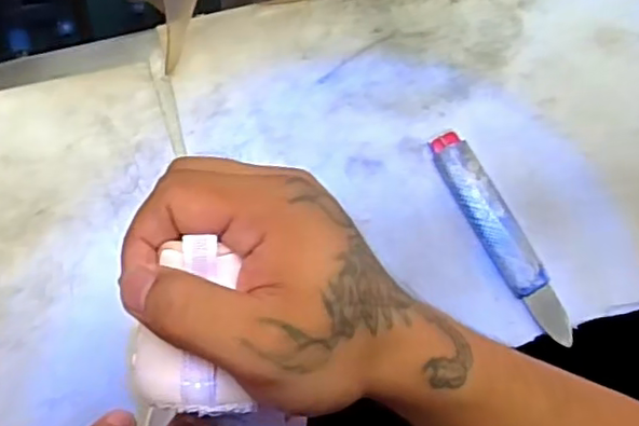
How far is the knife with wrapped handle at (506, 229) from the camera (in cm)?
47.7
